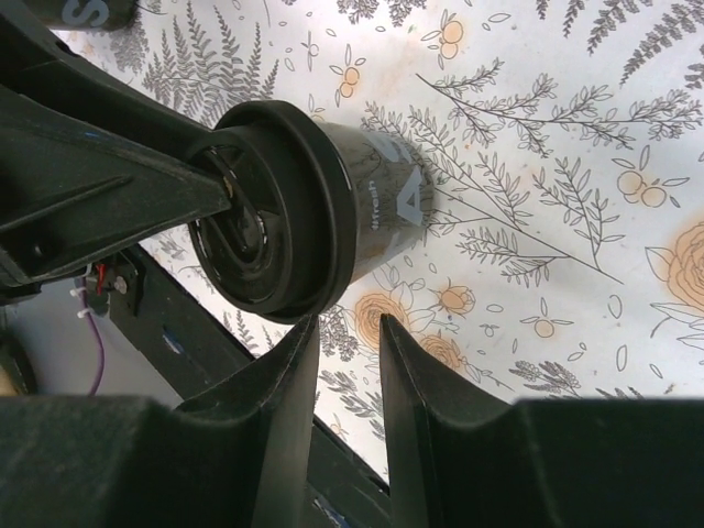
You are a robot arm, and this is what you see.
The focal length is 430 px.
**Question:** quick check: pixel [121, 351] or pixel [160, 301] closer to cam?
**Answer:** pixel [160, 301]

**Question:** delta depth pixel [378, 296] vs pixel [547, 122]? Use centimetres. Round it. Leave out the unit.
**Answer:** 8

**Question:** Okay, how far behind pixel [468, 68] does pixel [426, 292] sit? Use centimetres. Round it. Leave out the unit.
**Answer:** 4

